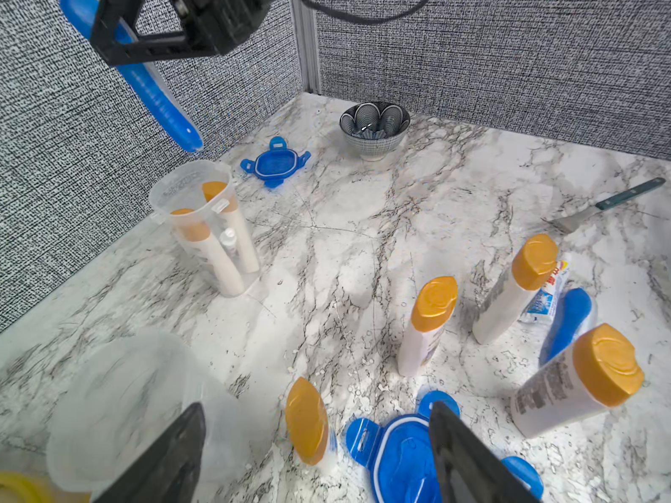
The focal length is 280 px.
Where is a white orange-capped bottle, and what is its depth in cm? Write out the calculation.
Location: (437, 298)
Edge pixels: (410, 319), (442, 332)
Apparent span = √((442 − 410)² + (332 − 319)²) = 35 px
Actual span ≈ 2.4 cm
Depth = focal length × actual span / apparent span = 280 × 2.4 / 35 = 19.2 cm
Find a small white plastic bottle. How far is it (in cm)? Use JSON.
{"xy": [521, 280], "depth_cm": 21.3}
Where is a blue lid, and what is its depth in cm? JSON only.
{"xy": [277, 164], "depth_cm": 49.5}
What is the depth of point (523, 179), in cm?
42.1
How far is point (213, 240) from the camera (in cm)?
27.7
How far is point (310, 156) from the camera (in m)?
0.490
